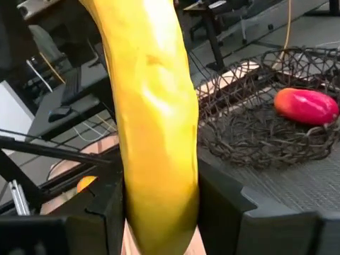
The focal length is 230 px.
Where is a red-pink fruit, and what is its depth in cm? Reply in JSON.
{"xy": [305, 105], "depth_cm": 41.2}
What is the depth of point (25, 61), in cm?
15.7
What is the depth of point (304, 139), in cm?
30.7
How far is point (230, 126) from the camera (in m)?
0.545
